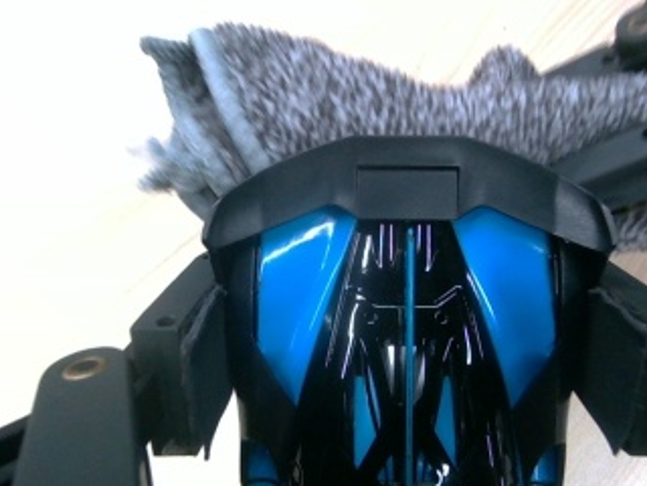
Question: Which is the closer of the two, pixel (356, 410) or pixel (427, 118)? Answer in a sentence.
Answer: Of pixel (427, 118) and pixel (356, 410), the one nearer the lens is pixel (356, 410).

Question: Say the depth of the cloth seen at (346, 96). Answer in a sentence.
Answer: The z-distance from the camera to the cloth seen at (346, 96) is 96 millimetres.

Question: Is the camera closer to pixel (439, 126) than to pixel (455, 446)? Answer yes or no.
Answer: no

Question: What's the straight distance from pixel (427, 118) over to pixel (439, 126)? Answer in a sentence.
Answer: The vector from pixel (427, 118) to pixel (439, 126) has a length of 3 millimetres.

